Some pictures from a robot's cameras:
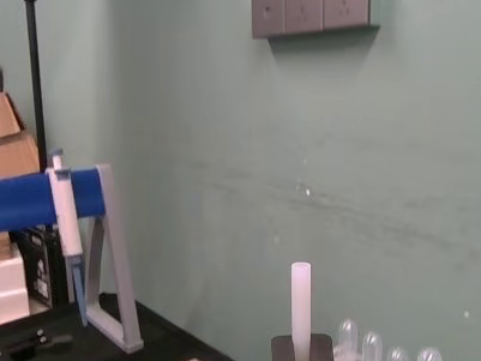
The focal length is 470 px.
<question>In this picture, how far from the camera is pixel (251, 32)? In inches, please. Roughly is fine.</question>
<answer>35 in</answer>
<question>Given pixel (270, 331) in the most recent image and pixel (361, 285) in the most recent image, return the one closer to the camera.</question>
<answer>Pixel (361, 285) in the most recent image</answer>
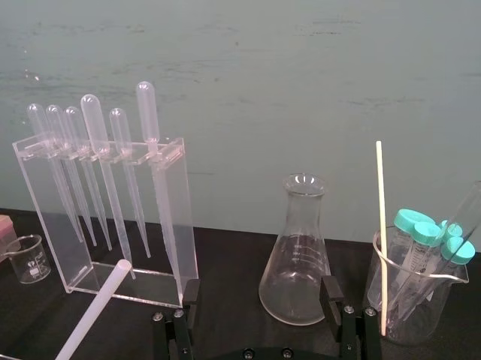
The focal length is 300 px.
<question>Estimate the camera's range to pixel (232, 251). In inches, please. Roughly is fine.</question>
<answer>17 in</answer>
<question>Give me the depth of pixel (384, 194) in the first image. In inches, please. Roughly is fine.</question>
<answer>30 in</answer>
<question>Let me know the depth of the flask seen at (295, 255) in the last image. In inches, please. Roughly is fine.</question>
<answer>11 in</answer>
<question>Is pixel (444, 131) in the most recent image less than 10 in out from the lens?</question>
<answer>Nope</answer>
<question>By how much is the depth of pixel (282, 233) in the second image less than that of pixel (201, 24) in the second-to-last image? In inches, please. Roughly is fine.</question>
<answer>31 in</answer>
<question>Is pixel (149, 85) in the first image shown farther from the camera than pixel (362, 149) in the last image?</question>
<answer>Yep</answer>
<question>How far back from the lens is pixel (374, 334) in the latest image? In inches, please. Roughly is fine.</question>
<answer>5 in</answer>
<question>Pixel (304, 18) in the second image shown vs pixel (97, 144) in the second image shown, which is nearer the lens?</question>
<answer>Pixel (97, 144) in the second image shown</answer>
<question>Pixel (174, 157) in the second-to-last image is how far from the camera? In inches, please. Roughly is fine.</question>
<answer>48 in</answer>
